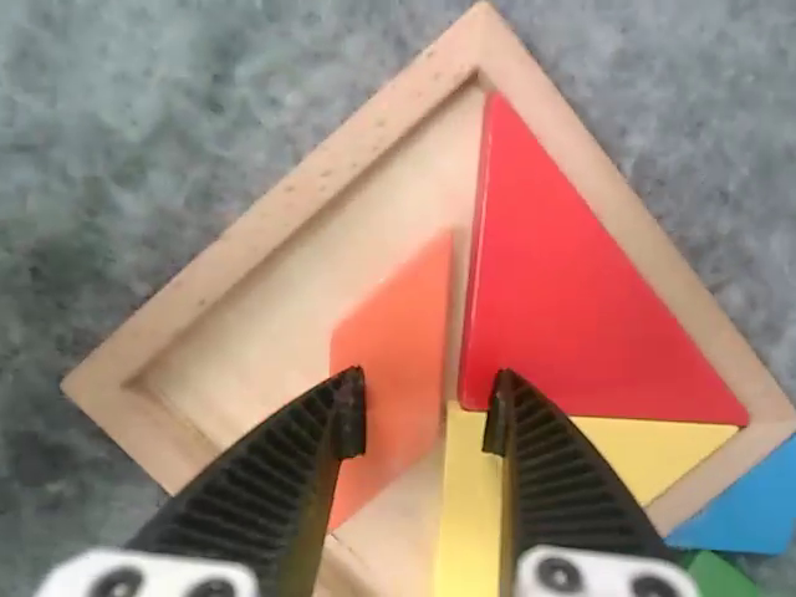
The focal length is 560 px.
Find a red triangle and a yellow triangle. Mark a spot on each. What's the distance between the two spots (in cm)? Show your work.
Red triangle: pixel (562, 311), depth ≈ 12.8 cm
Yellow triangle: pixel (651, 453), depth ≈ 13.1 cm
Offset across the image ≈ 3.9 cm
Depth offset = 13.1 - 12.8 = 0.3 cm
Distance = sqrt(offset across the image^2 + depth offset^2) = sqrt(3.9^2 + 0.3^2) = 3.9 cm
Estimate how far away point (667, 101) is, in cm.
12.7
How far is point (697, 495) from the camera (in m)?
0.13
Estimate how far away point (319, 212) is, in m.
0.13
